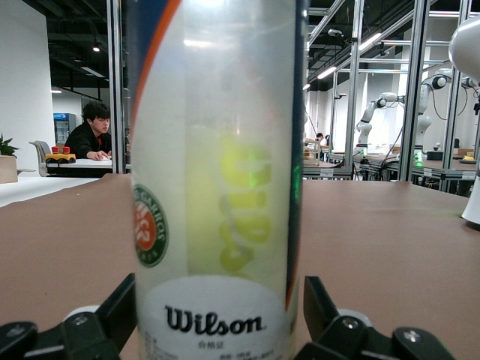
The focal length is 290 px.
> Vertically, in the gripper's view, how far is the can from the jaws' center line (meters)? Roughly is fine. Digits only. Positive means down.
-0.07
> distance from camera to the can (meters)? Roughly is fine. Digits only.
0.10
